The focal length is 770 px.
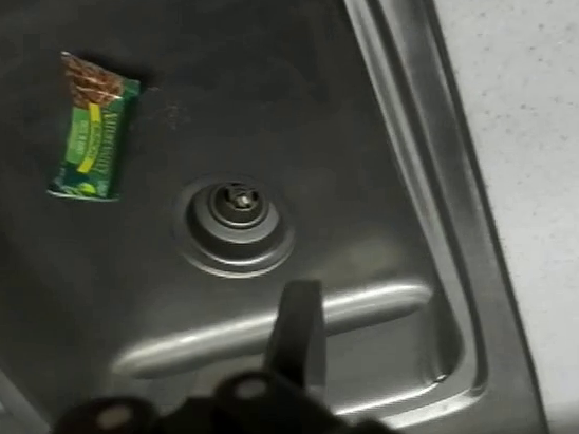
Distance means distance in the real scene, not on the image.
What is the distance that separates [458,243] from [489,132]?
0.296ft

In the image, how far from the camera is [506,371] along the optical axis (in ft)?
2.01

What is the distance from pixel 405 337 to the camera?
0.70 meters

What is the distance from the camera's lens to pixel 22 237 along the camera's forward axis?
2.337 feet

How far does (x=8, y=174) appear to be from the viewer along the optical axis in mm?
689

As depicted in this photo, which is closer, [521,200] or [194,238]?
[521,200]

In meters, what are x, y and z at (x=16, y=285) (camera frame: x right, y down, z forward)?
(-0.233, 0.059, 0.701)

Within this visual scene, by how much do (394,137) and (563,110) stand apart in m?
0.11

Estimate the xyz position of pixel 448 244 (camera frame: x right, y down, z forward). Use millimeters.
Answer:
(115, 20, 548)

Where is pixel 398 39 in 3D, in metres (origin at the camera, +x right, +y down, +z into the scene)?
(0.066, -0.107, 0.461)

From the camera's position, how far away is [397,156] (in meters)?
0.51

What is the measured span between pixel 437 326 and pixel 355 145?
174mm

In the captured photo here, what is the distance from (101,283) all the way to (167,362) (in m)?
0.10

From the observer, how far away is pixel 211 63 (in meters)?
0.62

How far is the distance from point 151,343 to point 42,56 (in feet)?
1.00

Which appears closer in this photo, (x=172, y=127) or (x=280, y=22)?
(x=280, y=22)

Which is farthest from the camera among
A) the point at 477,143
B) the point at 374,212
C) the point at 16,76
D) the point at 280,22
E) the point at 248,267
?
the point at 248,267

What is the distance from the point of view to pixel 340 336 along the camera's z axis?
738 millimetres

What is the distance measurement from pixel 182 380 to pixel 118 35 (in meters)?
0.34

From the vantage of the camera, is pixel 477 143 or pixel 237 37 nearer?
pixel 477 143

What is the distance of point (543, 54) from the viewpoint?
0.46 m

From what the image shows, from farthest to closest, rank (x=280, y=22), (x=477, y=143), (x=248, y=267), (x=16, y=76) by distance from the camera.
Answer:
(x=248, y=267) > (x=16, y=76) > (x=280, y=22) > (x=477, y=143)

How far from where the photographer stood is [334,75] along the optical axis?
0.62 m
